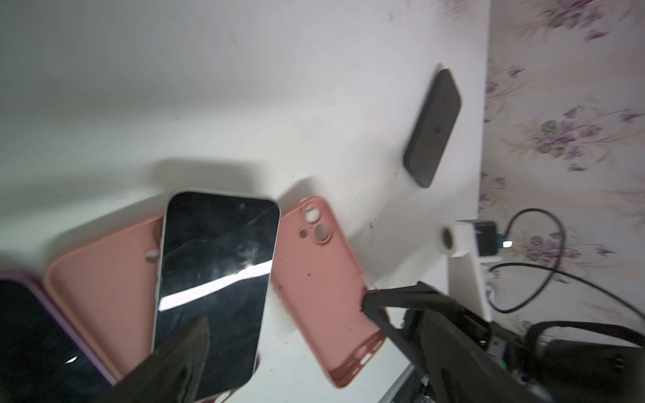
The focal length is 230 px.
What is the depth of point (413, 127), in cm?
30.6
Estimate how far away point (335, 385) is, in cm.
20.3
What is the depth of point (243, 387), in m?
0.200
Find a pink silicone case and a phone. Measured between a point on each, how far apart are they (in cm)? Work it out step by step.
Pink silicone case: at (316, 272), depth ≈ 21.0 cm
Phone: at (220, 230), depth ≈ 14.4 cm
Gap across the image ≈ 7.6 cm
Depth gap = 21.0 − 14.4 = 6.6 cm
Straight-line distance = √(gap across the image² + depth gap²) = √(7.6² + 6.6²) = 10.1 cm
